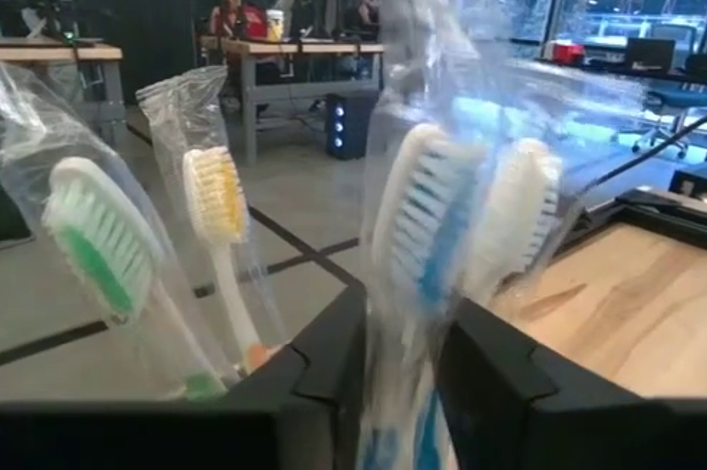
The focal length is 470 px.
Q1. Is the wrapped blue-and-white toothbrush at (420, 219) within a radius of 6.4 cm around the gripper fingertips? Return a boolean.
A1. true

